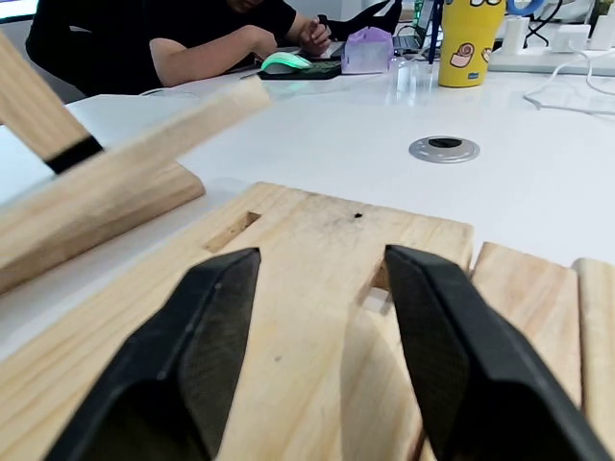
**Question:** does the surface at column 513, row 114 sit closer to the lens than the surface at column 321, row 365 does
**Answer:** No

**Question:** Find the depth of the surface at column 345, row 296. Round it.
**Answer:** Approx. 11 cm

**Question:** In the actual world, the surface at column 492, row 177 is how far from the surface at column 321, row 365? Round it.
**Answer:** Approx. 20 cm

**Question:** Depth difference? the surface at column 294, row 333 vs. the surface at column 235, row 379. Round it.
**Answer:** Approx. 2 cm

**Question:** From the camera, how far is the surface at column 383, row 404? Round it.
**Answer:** Approx. 8 cm

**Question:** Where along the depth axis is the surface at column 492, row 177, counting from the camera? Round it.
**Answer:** Approx. 22 cm

